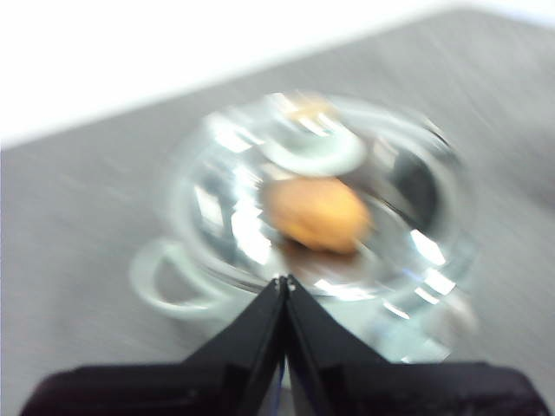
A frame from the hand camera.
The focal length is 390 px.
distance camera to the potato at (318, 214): 343 mm
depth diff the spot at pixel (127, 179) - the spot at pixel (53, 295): 154 mm
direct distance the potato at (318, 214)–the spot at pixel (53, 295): 300 mm
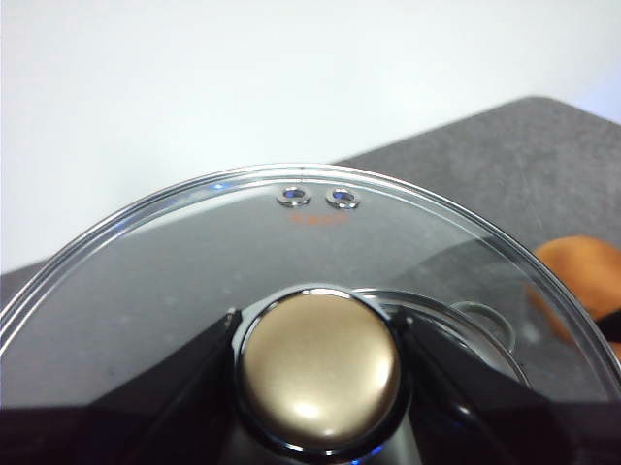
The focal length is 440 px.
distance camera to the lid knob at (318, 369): 101 mm
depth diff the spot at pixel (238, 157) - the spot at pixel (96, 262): 615 mm
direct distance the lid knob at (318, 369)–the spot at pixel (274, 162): 765 mm
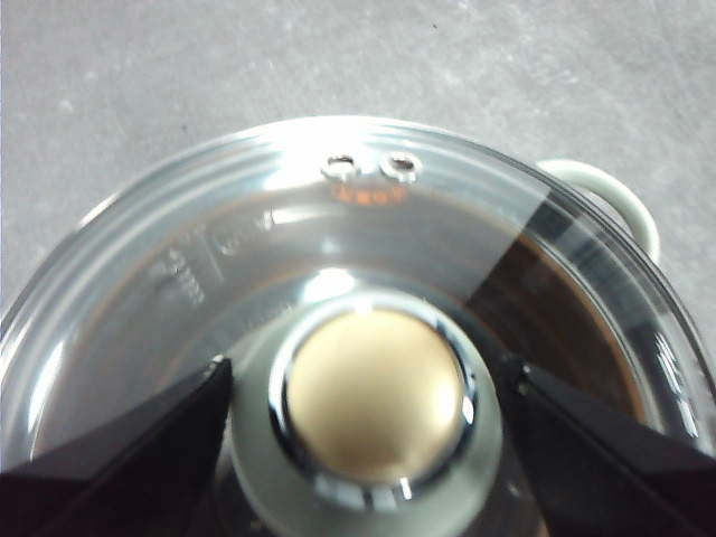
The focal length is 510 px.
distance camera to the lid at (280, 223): 204 mm
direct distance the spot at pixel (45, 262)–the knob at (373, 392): 139 mm
